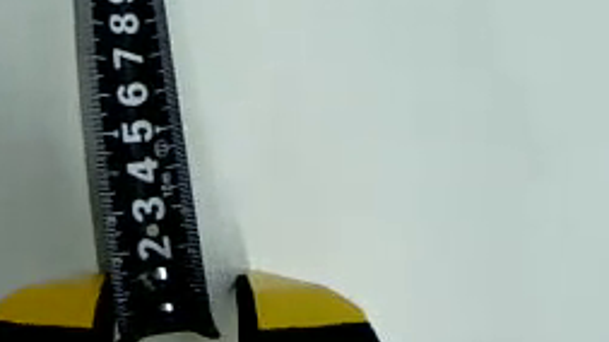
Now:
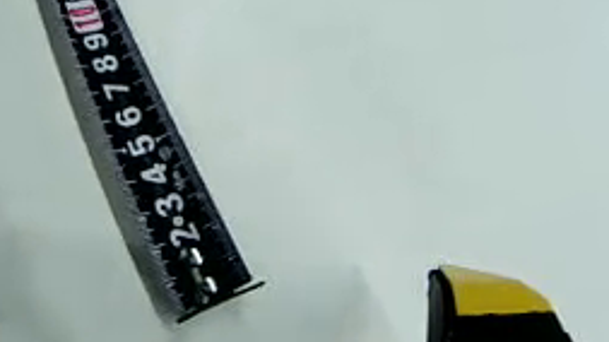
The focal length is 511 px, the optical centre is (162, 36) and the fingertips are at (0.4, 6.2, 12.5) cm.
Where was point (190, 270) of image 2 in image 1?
[146, 292]
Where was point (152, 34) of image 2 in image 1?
out of view
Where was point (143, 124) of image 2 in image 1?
[146, 106]
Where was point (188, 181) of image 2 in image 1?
[177, 189]
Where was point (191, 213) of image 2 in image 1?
[169, 225]
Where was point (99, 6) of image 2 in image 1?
out of view
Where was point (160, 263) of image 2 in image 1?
[118, 273]
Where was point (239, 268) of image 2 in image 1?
[202, 302]
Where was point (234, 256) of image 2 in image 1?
[201, 288]
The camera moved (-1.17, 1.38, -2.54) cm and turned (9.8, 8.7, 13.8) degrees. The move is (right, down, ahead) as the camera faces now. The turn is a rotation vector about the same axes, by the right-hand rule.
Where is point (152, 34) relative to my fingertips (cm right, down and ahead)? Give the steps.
Match in image 1: out of view, so can't triangulate
Depth by eye: about 18.5 cm
Right of the camera = (x - centre x) * depth / focal length = (152 - 162) * 18.5 / 511 = -0.4 cm
Down from the camera = (y - centre y) * depth / focal length = (34 - 36) * 18.5 / 511 = -0.1 cm
Offset = (right, down, depth) - fingertips = (-0.4, -0.1, 18.5) - (0.4, 6.2, 12.5) = (-0.8, -6.3, 6.0) cm
Between the fingers? no
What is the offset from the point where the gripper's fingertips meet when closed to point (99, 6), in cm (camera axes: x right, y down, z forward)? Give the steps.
Match in image 1: out of view, so can't triangulate
Depth by eye: about 17.8 cm
Right of the camera = (x - centre x) * depth / focal length = (99 - 162) * 17.8 / 511 = -2.2 cm
Down from the camera = (y - centre y) * depth / focal length = (6 - 36) * 17.8 / 511 = -1.0 cm
Offset = (right, down, depth) - fingertips = (-2.2, -1.0, 17.8) - (0.4, 6.2, 12.5) = (-2.6, -7.2, 5.3) cm
Between the fingers? no
